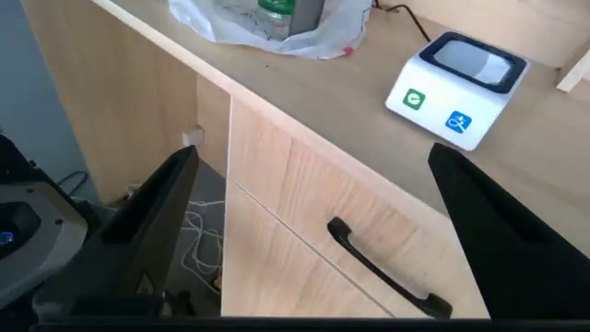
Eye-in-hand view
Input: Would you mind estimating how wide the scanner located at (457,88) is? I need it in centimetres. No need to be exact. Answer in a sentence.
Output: The real width of the scanner located at (457,88) is roughly 9 centimetres.
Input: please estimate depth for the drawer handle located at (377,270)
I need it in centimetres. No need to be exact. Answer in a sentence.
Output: The distance between the lens and the drawer handle located at (377,270) is 30 centimetres.
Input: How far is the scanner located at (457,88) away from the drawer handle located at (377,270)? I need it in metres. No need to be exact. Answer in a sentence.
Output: The 3D distance between the scanner located at (457,88) and the drawer handle located at (377,270) comes to 0.19 metres.
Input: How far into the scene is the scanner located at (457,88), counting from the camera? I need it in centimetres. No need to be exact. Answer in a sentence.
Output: The estimated depth of the scanner located at (457,88) from the camera is 27 centimetres.
